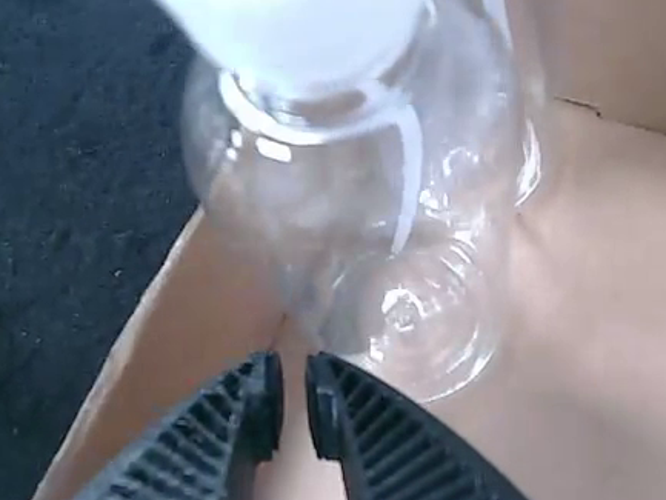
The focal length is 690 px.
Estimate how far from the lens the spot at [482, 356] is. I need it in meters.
The spot at [482, 356] sits about 0.142 m away.
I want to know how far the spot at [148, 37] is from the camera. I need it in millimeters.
Maybe 194 mm.
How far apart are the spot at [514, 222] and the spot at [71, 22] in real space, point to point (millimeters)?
Around 135 mm, point to point.
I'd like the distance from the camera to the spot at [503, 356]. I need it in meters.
About 0.141 m from the camera.
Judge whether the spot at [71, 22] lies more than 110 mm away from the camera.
Yes.
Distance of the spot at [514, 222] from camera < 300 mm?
Yes.
